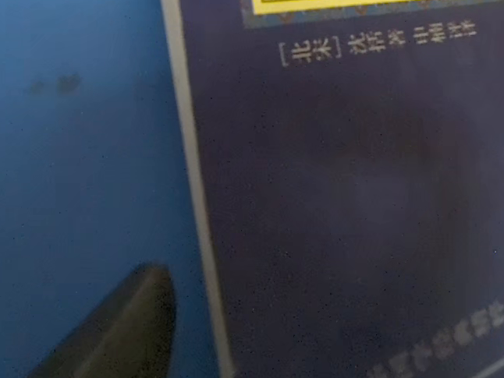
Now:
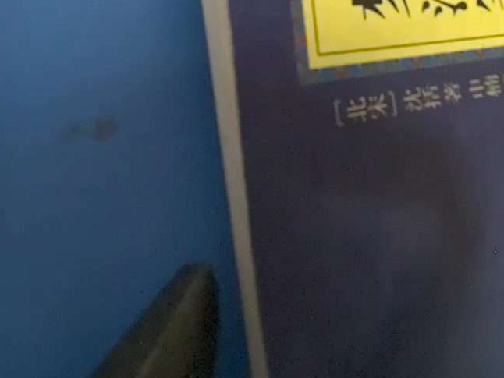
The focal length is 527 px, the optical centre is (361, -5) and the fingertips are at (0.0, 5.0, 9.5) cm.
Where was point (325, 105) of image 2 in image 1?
[270, 47]
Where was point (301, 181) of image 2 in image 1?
[247, 117]
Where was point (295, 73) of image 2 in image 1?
[239, 18]
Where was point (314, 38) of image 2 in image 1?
out of view
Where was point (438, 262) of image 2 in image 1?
[386, 190]
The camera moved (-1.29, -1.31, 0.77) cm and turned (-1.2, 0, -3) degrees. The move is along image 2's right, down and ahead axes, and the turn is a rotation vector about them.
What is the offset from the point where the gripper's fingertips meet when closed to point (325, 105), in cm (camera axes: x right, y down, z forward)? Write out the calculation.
In image 1: (270, 47)
Lens distortion: small
Without the rotation = (270, 47) rotated by (1.2, 0, 3) degrees = (268, 31)
Shift in y = 31 - 105 = -74 px
Pixels from centre = 31 - (-5) = 36 px
Depth = (focal length * move down - pixels from centre * move ahead) / shift = (527 * (-1.31) - 36 * 0.77) / (-74) = (-690.37 - 27.72) / (-74) = -718.09 / (-74) = 9.7 cm
Right of the camera = (x - centre x) * depth / focal length = (325 - 361) * 9.7 / 527 = -0.7 cm
Down from the camera = (y - centre y) * depth / focal length = (105 - (-5)) * 9.7 / 527 = 2.0 cm
Offset = (right, down, depth) - fingertips = (-0.7, 2.0, 9.7) - (0.0, 5.0, 9.5) = (-0.7, -3.0, 0.2) cm
Between the fingers? no
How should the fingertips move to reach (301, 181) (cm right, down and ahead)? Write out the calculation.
In image 1: (247, 117)
Lens distortion: small
Without the rotation = (247, 117) rotated by (1.2, 0, 3) degrees = (242, 99)
Shift in y = 99 - 181 = -82 px
Pixels from centre = 99 - (-5) = 104 px
Depth = (focal length * move down - pixels from centre * move ahead) / shift = (527 * (-1.31) - 104 * 0.77) / (-82) = (-690.37 - 80.08) / (-82) = -770.45 / (-82) = 9.4 cm
Right of the camera: about -1.1 cm
Down from the camera: about 3.1 cm
Offset = (right, down, depth) - fingertips = (-1.1, 3.1, 9.4) - (0.0, 5.0, 9.5) = (-1.1, -1.9, -0.1) cm
Between the fingers? maybe
